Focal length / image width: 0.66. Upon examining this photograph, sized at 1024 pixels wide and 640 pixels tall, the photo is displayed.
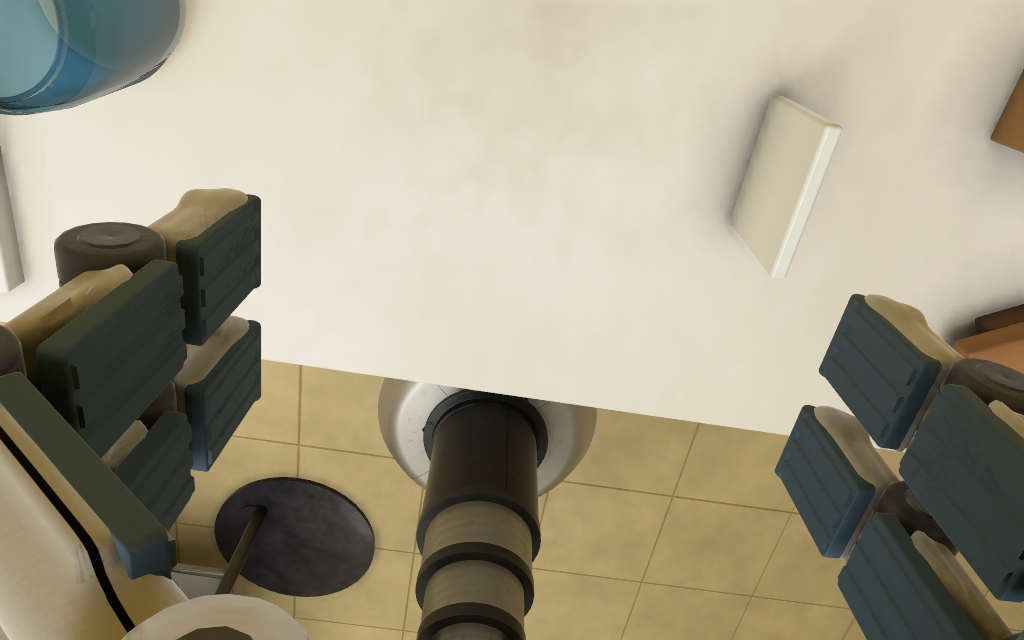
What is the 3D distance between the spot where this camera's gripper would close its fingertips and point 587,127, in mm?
238

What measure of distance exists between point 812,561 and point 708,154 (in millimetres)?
1699

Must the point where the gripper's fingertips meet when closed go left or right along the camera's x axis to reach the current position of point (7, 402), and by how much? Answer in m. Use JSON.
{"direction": "left", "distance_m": 0.058}

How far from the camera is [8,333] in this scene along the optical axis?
0.079m

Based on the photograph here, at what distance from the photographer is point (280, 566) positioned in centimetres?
176.2

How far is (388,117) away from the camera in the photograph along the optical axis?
0.358 m

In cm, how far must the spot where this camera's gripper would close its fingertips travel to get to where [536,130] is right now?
23.6

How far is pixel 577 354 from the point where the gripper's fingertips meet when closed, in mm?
277

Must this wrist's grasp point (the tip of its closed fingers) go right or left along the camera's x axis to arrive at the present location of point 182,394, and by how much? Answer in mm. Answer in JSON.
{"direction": "left", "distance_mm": 66}

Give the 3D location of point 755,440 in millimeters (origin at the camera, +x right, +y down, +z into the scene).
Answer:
(561, 278, 1581)

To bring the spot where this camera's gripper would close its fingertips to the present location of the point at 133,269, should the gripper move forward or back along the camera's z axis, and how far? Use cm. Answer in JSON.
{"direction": "back", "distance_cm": 4.7}

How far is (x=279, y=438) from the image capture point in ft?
5.227

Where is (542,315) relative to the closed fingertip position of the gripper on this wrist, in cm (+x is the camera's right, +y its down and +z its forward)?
(1.2, -0.8, 26.2)

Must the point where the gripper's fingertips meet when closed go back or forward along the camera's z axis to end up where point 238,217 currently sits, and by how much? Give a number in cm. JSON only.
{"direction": "back", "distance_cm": 2.4}

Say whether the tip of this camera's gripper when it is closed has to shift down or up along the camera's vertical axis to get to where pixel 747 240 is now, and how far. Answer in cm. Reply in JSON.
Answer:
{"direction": "up", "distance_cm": 4.6}

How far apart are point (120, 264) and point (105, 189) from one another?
0.331 metres

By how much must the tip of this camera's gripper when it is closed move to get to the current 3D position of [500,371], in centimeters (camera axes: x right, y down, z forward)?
(-1.4, 2.7, 28.1)

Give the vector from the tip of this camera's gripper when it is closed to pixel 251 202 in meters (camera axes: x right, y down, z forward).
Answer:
(-0.056, -0.028, -0.018)

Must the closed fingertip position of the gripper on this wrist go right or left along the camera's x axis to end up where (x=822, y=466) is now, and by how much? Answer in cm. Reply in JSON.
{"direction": "right", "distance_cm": 5.8}

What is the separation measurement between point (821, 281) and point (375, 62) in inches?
10.86
